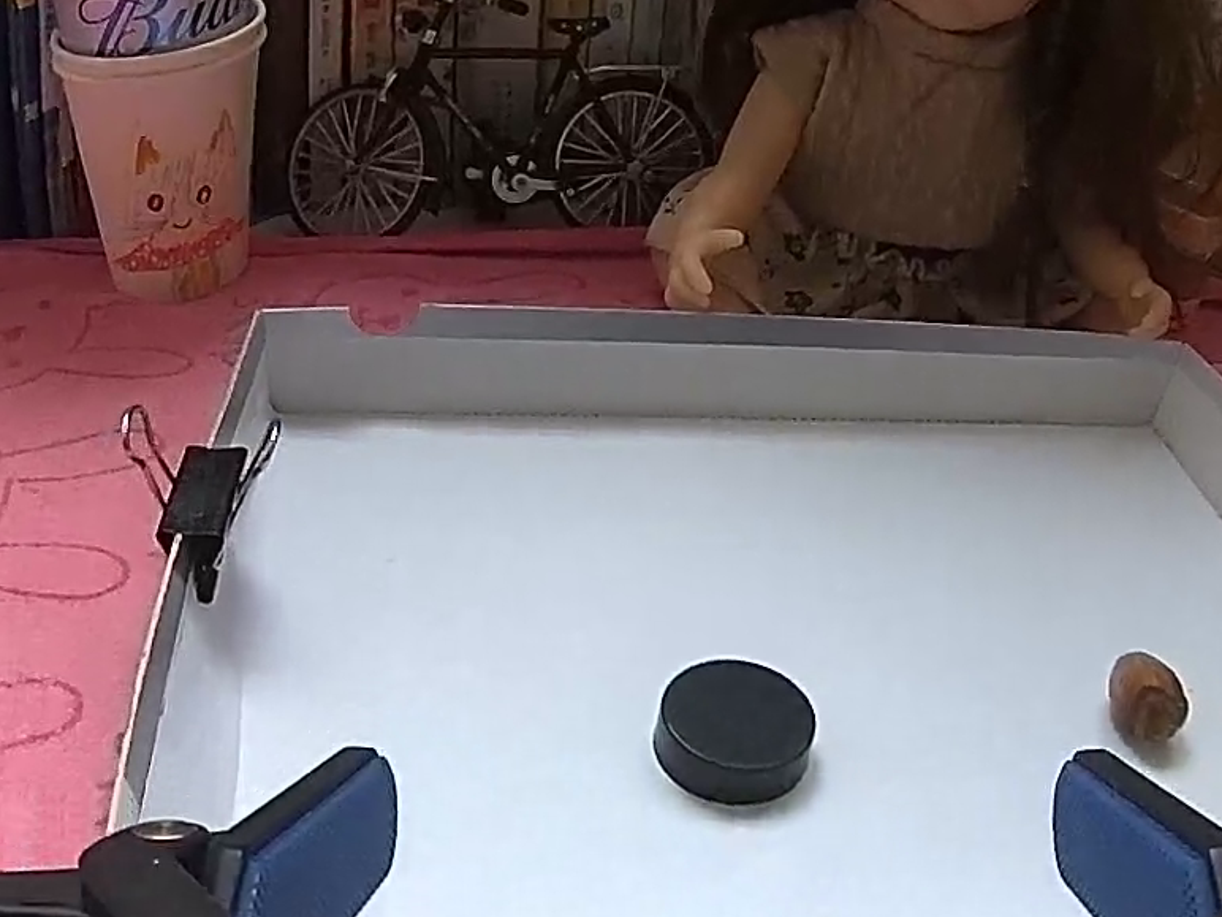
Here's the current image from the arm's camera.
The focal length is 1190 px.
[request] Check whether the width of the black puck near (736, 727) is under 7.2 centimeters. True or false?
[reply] true
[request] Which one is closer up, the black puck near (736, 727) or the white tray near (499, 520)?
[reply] the black puck
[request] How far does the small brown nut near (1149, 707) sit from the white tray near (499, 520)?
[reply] roughly 17 centimeters
